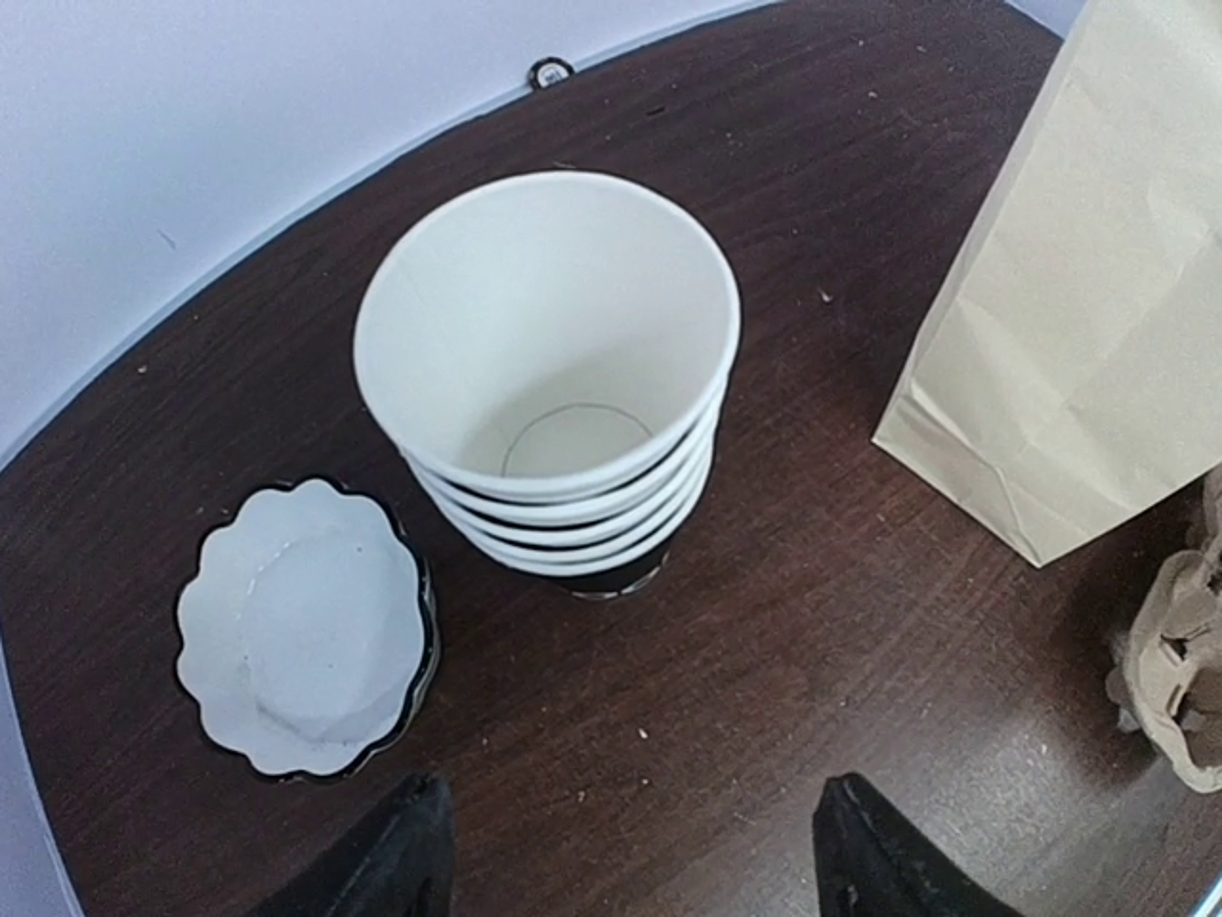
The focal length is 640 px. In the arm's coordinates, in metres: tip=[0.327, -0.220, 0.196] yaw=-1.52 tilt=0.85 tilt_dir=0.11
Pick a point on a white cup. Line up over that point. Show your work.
White cup: pixel (510, 377)
Spot straight below the gripper: (663, 771)
Gap right in the image ≈ -0.046 m
Gap up in the image ≈ 0.125 m
Image right, in the arm's axes = (cos(yaw), sin(yaw)) = (cos(-1.52), sin(-1.52)) = (0.051, -0.999)
Image up, in the arm's axes = (-sin(yaw), cos(yaw)) = (0.999, 0.051)
Move = gap right * image right + gap up * image up = -0.046 * (0.051, -0.999) + 0.125 * (0.999, 0.051) = (0.123, 0.052) m
Target = tip + move = (0.327, -0.220) + (0.123, 0.052) = (0.450, -0.168) m
Distance to move = sqrt(0.123^2 + 0.052^2) = 0.134 m
Lined up before moving (within 0.02 m)? 0.134 >= 0.02, so no
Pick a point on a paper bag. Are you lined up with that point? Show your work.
Paper bag: pixel (1058, 396)
Spot straight below the gripper: (663, 771)
Gap right in the image ≈ 0.148 m
Gap up in the image ≈ 0.117 m
Image right, in the arm's axes = (cos(yaw), sin(yaw)) = (cos(-1.52), sin(-1.52)) = (0.051, -0.999)
Image up, in the arm's axes = (-sin(yaw), cos(yaw)) = (0.999, 0.051)
Move = gap right * image right + gap up * image up = 0.148 * (0.051, -0.999) + 0.117 * (0.999, 0.051) = (0.124, -0.142) m
Target = tip + move = (0.327, -0.220) + (0.124, -0.142) = (0.451, -0.362) m
Distance to move = sqrt(0.124^2 + (-0.142)^2) = 0.189 m
Lined up (within 0.02 m)? 0.189 >= 0.02, so no
